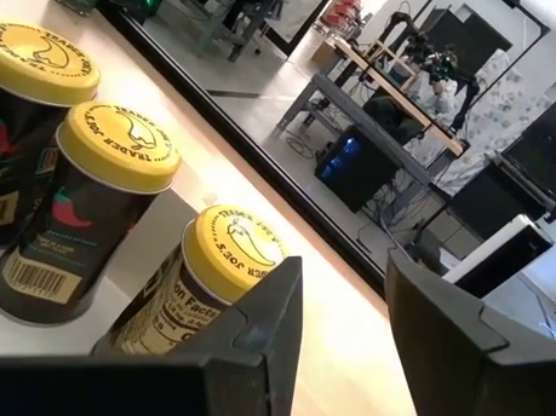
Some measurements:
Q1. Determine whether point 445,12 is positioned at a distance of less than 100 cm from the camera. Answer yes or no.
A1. No.

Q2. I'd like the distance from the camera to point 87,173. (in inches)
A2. 6.3 in.

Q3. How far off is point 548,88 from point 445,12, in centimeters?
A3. 127.6 cm.

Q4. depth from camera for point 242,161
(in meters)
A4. 0.494 m.

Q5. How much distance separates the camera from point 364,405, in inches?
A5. 12.0 in.

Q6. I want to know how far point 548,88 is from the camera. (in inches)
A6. 134.6 in.

